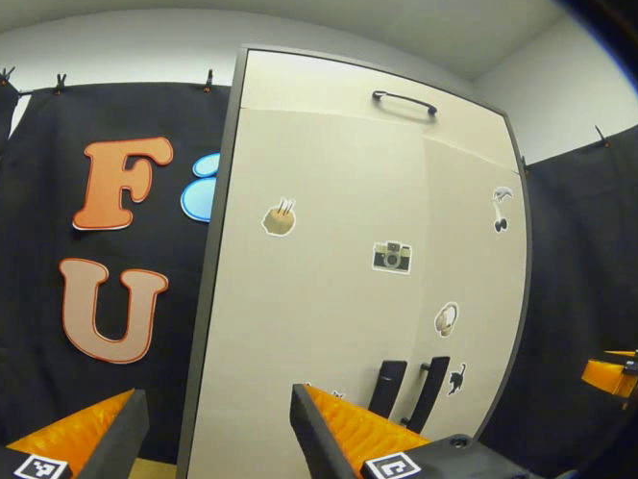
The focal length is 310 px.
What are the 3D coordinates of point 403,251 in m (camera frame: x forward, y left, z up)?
(0.432, -0.123, -0.018)

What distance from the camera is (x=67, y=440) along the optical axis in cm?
5.7

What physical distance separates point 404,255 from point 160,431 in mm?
874

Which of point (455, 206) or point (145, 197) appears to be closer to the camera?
point (455, 206)

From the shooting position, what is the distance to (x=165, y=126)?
832mm

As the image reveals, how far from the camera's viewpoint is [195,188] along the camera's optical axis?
0.800 metres

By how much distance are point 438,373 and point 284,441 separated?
0.241 metres

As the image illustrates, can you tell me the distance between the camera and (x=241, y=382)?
0.357m

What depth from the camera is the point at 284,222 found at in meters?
0.402

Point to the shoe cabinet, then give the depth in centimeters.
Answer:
(315, 335), 38.6 centimeters

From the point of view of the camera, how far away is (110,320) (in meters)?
0.669

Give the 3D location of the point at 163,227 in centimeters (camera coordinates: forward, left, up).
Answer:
(75.5, 41.6, 4.0)

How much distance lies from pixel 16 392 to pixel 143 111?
3.790 feet

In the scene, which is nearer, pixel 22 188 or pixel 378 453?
pixel 378 453

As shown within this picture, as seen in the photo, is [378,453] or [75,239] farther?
[75,239]

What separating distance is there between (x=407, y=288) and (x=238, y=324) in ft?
0.788

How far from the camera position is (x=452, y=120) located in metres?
0.548

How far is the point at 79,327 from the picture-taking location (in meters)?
0.633
